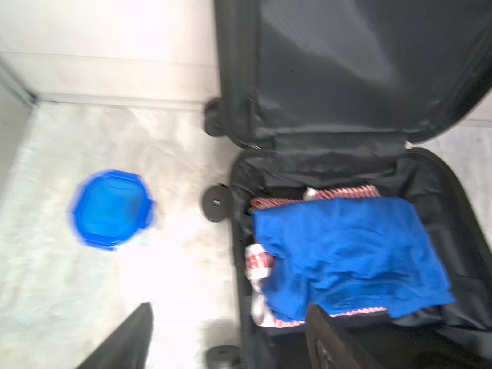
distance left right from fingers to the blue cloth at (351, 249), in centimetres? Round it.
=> Right by 20 cm
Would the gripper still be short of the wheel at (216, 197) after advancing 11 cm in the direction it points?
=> Yep
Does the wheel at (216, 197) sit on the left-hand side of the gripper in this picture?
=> Yep
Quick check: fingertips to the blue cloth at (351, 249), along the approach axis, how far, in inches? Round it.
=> 8 in
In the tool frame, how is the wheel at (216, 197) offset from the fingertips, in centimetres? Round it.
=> Left by 2 cm, down by 8 cm and forward by 26 cm
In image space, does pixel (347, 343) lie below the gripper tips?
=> Yep
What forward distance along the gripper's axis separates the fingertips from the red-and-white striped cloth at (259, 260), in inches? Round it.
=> 7 in
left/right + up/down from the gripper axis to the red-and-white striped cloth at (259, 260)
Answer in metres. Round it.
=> Right by 0.05 m and down by 0.13 m
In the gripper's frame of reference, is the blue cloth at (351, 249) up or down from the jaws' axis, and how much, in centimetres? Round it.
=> Down by 13 cm
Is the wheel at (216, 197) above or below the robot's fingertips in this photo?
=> Above
